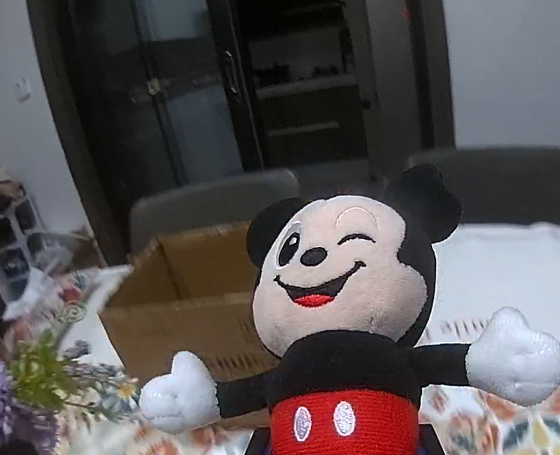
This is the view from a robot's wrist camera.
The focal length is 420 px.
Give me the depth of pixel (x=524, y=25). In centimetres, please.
110.5 cm
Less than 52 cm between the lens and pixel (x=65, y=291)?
No
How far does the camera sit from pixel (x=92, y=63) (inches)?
62.8 in
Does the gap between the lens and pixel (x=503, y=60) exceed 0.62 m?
Yes
